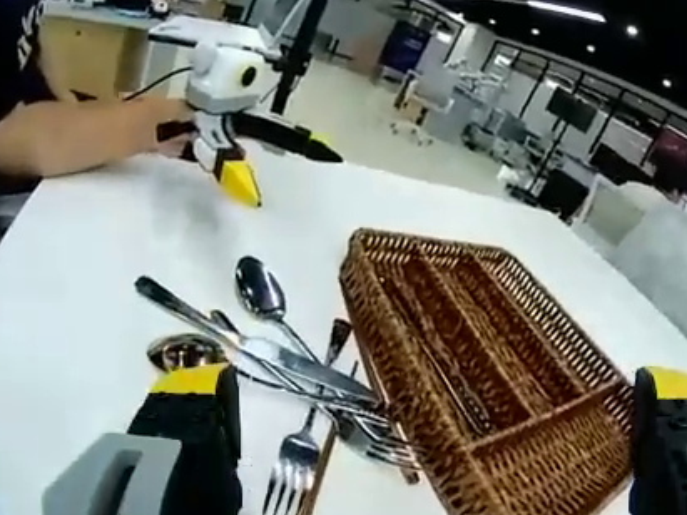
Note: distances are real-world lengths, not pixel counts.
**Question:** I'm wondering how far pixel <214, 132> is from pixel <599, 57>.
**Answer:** Roughly 5967 mm

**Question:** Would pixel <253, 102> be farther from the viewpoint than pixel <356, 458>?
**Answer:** Yes

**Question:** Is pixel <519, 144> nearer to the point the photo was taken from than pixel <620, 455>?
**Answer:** No

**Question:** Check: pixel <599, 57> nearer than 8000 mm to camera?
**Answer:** Yes

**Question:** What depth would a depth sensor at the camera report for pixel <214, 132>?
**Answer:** Roughly 320 mm

